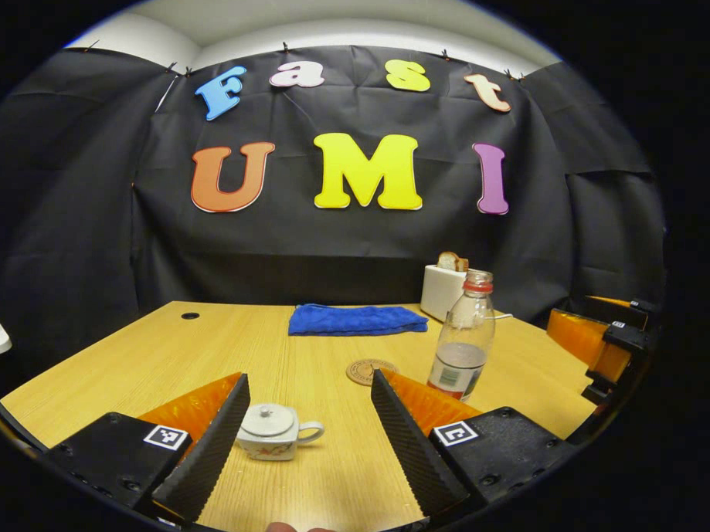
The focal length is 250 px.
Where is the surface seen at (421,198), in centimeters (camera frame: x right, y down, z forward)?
(21.5, -24.1, 72.7)

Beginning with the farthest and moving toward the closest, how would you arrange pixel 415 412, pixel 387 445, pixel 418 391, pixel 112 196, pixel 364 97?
1. pixel 364 97
2. pixel 112 196
3. pixel 387 445
4. pixel 418 391
5. pixel 415 412

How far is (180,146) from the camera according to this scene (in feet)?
2.090

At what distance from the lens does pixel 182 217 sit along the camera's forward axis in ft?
2.127

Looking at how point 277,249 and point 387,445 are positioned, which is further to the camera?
point 277,249

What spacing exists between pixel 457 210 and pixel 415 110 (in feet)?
1.471

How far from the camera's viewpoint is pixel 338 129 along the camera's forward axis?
69.9 cm

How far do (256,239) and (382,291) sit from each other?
42.7cm

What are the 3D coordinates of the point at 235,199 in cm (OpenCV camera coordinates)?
(-37.1, -24.5, 68.0)

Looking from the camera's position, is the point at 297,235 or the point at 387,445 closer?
the point at 387,445

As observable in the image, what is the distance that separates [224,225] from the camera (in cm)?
67.4

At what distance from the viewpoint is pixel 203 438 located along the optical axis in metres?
0.056

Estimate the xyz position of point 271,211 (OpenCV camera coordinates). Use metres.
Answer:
(-0.249, -0.190, 0.696)

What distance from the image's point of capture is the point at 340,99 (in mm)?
689

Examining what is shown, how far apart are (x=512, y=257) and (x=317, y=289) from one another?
677 millimetres

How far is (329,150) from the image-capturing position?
70.0cm

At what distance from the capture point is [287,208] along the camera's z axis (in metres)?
0.703

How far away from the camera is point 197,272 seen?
67.0 centimetres

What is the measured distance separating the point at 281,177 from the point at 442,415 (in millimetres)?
776

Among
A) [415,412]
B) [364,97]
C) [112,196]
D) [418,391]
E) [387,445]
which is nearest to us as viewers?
[415,412]

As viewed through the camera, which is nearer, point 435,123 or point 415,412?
point 415,412

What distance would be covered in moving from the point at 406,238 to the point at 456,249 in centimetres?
18.0

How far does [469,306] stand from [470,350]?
48 mm
